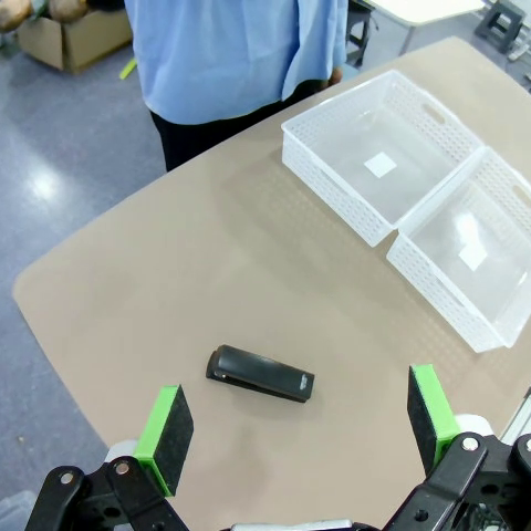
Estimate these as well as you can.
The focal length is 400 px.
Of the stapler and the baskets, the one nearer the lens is the stapler.
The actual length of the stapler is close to 0.116 m.
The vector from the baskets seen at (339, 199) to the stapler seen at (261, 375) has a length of 0.268 m.
